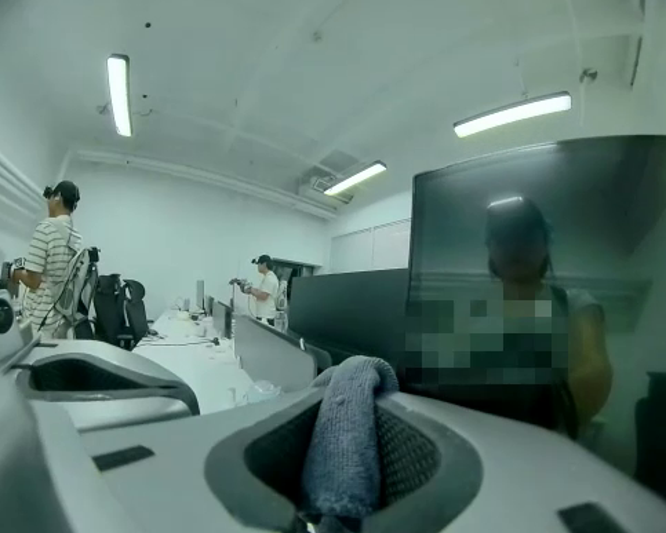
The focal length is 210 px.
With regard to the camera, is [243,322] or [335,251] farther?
[335,251]

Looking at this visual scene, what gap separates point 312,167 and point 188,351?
144.73 inches

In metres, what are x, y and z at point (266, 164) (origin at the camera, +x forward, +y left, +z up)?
(3.719, 1.254, 1.942)

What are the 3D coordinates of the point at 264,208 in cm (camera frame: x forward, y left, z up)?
(381.7, 129.6, 110.0)

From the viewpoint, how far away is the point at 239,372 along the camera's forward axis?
85.3 cm

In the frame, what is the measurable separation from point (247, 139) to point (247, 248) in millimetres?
1827

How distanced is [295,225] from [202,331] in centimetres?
299.2

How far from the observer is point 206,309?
248.9 cm

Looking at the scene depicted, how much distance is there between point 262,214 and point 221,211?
749 millimetres

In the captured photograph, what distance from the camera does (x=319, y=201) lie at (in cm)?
417.0

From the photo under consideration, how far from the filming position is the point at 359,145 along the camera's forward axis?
3.257 m

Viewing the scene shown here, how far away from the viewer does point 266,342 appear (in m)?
0.667

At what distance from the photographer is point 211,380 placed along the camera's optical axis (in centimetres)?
72.3

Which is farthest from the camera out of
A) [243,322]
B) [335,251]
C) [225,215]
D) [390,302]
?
[335,251]

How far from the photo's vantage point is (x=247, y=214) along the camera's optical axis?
3.629 meters

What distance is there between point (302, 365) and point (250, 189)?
139.12 inches

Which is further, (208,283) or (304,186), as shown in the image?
(304,186)

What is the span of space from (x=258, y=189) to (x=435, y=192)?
148.41 inches

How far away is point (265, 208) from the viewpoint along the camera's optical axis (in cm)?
383.4

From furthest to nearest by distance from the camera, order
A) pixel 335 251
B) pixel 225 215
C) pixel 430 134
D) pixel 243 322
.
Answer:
pixel 335 251 → pixel 225 215 → pixel 430 134 → pixel 243 322

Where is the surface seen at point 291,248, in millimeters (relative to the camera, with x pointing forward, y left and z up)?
(4141, 827, 363)

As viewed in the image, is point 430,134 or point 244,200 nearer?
point 430,134

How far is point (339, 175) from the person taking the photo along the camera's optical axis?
11.145 feet
